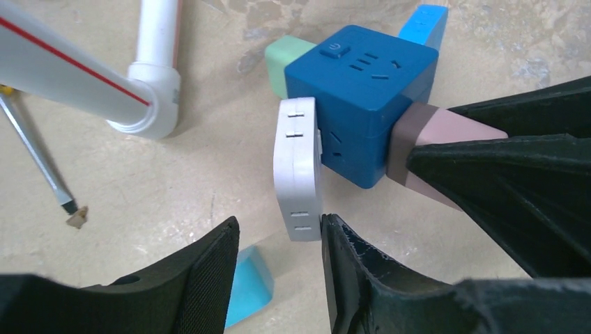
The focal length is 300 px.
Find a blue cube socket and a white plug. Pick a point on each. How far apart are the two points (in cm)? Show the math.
Blue cube socket: at (366, 72), depth ≈ 14.2 cm
White plug: at (298, 145), depth ≈ 12.2 cm
Gap across the image ≈ 4.8 cm
Depth gap = 14.2 - 12.2 = 2.0 cm
Distance = √(gap across the image² + depth gap²) = √(4.8² + 2.0²) = 5.2 cm
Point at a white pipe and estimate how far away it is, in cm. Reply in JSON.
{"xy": [48, 69], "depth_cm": 10.1}
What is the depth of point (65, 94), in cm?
11.7
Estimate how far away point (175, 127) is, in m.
0.227
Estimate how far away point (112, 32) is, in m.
0.227
